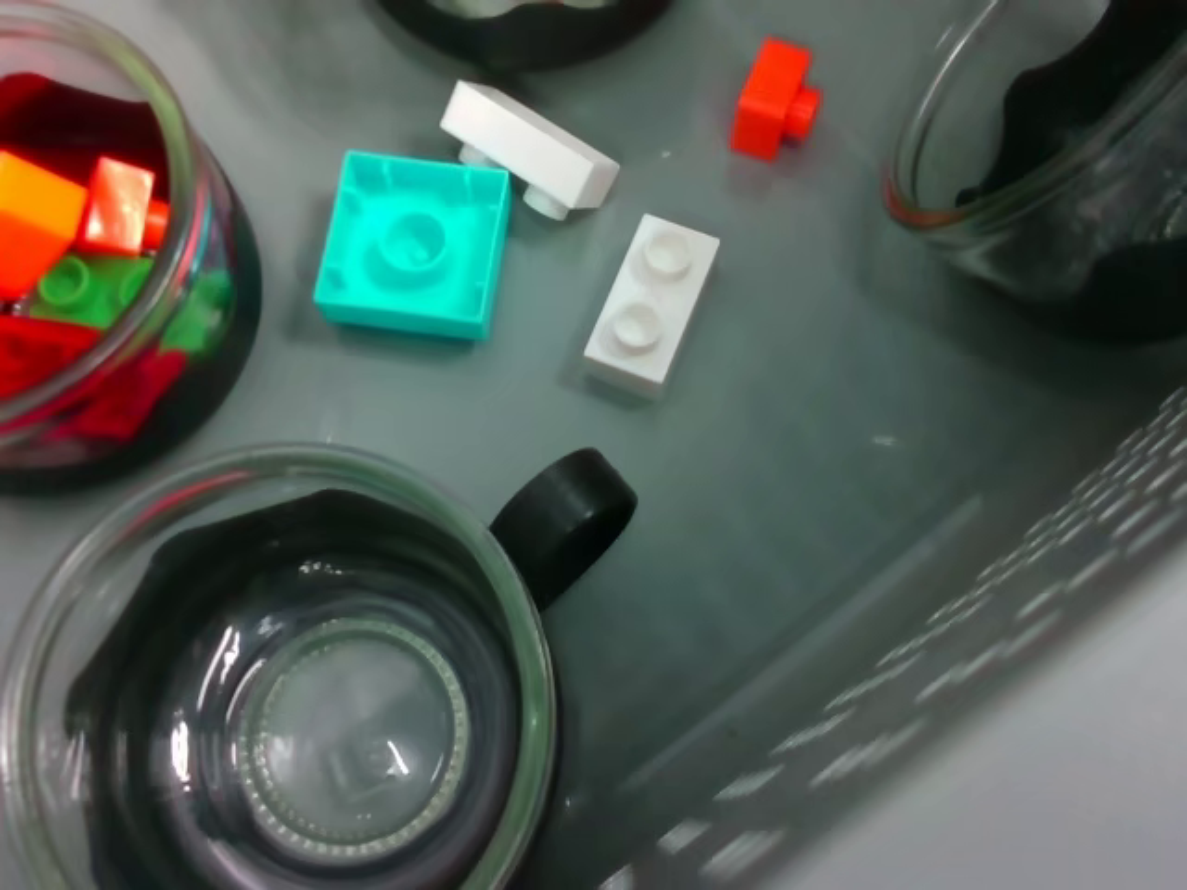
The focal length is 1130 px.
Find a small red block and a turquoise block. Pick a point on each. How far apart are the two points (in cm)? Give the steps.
Small red block: pixel (770, 97), depth ≈ 21.4 cm
Turquoise block: pixel (412, 247), depth ≈ 21.4 cm
Difference across the image ≈ 7.3 cm
Depth difference = 21.4 - 21.4 = 0.0 cm
Distance = √(difference across the image² + depth difference²) = √(7.3² + 0.0²) = 7.3 cm
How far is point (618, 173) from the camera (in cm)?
22.6
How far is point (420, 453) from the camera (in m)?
0.210
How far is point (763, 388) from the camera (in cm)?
21.2
